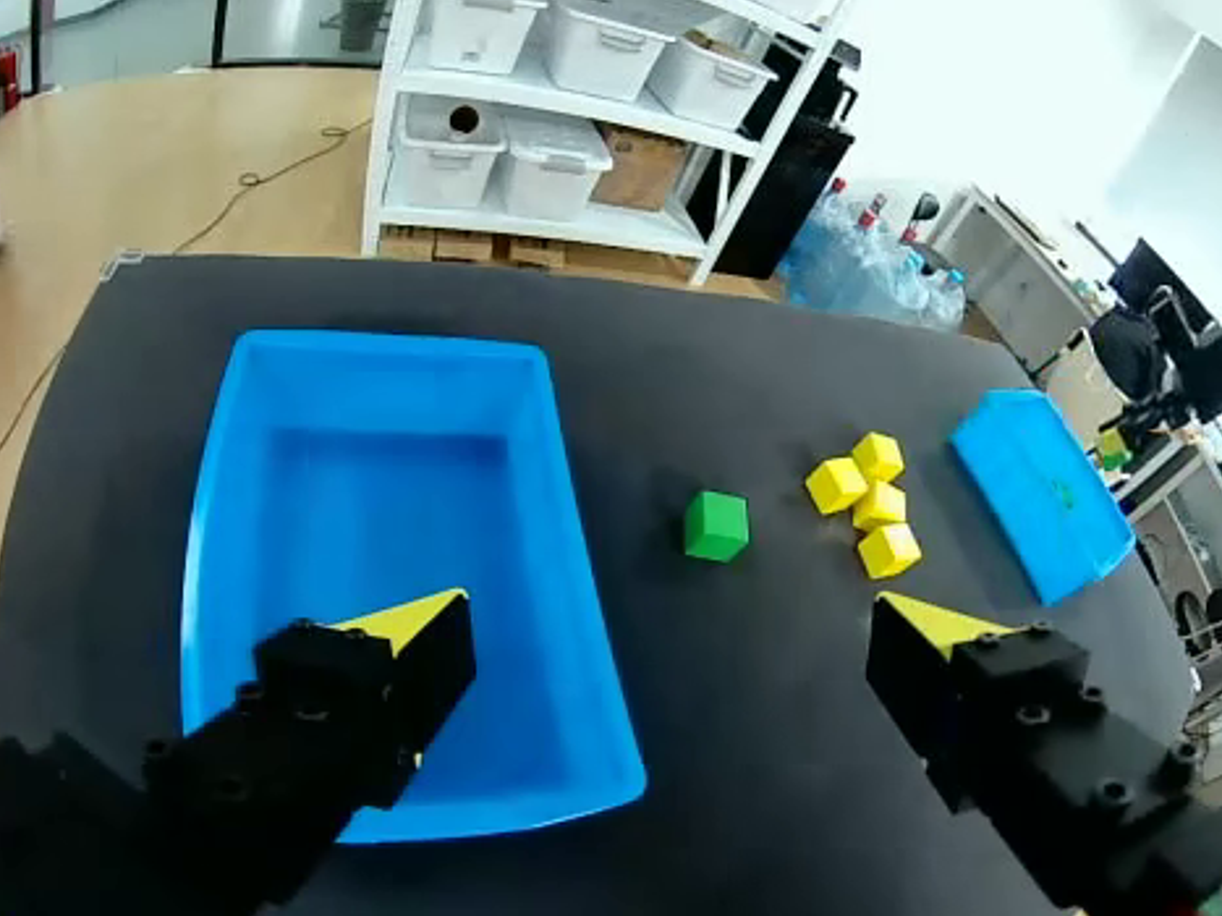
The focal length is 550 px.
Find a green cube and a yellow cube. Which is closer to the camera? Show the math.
Green cube: at (715, 519), depth ~ 31.8 cm
Yellow cube: at (838, 485), depth ~ 38.3 cm
Comparison: 31.8 < 38.3
Answer: green cube
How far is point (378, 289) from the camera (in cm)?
36.0
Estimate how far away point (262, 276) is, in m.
0.32
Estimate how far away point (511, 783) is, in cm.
20.0
